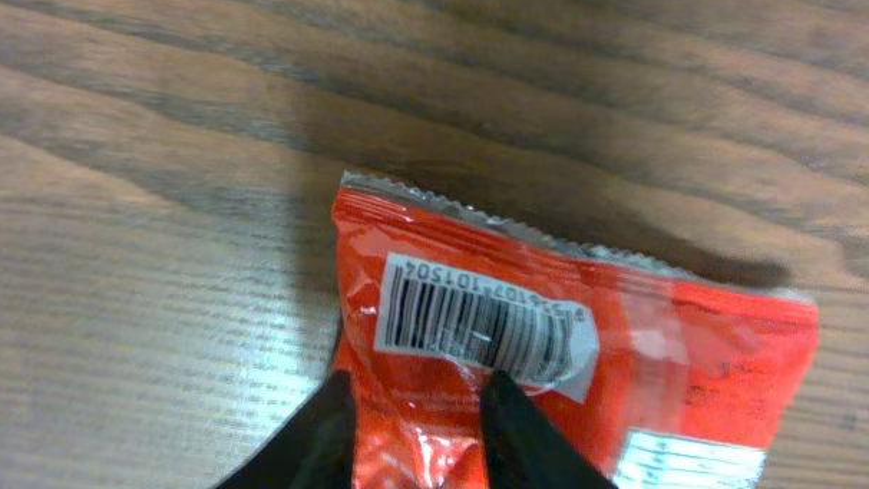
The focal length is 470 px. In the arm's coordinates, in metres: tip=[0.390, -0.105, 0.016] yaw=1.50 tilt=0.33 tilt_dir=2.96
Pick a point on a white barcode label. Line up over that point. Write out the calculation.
White barcode label: pixel (459, 316)
Where the gripper would land: (409, 396)
Offset right in the image ≈ 0.010 m
Offset up in the image ≈ 0.016 m
Image right, in the arm's axes = (cos(yaw), sin(yaw)) = (cos(1.50), sin(1.50)) = (0.071, 0.997)
Image up, in the arm's axes = (-sin(yaw), cos(yaw)) = (-0.997, 0.071)
Move = offset right × image right + offset up × image up = 0.010 × (0.071, 0.997) + 0.016 × (-0.997, 0.071) = (-0.015, 0.011) m
New position = tip + move = (0.390, -0.105) + (-0.015, 0.011) = (0.375, -0.094) m
Length of the move = √((-0.015)² + 0.011²) = 0.019 m
Lined up before moving (within 0.02 m)? 0.019 < 0.02, so yes
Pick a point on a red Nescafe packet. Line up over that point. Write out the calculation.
Red Nescafe packet: pixel (657, 357)
Where the gripper would land: (409, 396)
Offset right in the image ≈ 0.055 m
Offset up in the image ≈ 0.005 m
Image right, in the arm's axes = (cos(yaw), sin(yaw)) = (cos(1.50), sin(1.50)) = (0.071, 0.997)
Image up, in the arm's axes = (-sin(yaw), cos(yaw)) = (-0.997, 0.071)
Move = offset right × image right + offset up × image up = 0.055 × (0.071, 0.997) + 0.005 × (-0.997, 0.071) = (-0.001, 0.055) m
New position = tip + move = (0.390, -0.105) + (-0.001, 0.055) = (0.389, -0.050) m
Length of the move = √((-0.001)² + 0.055²) = 0.055 m
Lined up before moving (within 0.02 m)? 0.055 ≥ 0.02, so no
